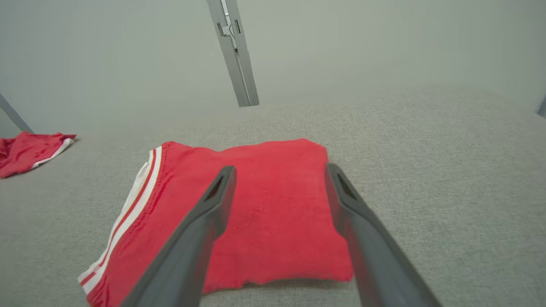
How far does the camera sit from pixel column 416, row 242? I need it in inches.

Its depth is about 7.2 in.

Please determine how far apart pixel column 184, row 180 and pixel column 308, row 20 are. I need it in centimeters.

approx 58.0 cm

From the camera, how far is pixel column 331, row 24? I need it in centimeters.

About 60.9 cm.

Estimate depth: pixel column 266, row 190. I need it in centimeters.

Maybe 20.2 cm.

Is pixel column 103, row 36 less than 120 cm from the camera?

yep

